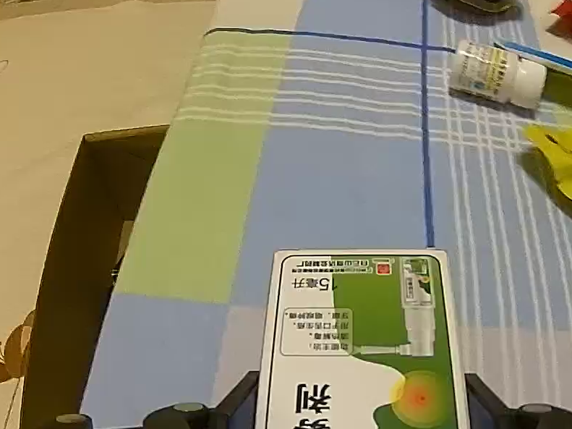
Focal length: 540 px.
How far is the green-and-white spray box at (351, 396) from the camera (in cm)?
13.6
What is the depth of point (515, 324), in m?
0.197
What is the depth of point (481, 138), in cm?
25.4
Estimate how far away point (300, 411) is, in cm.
13.0
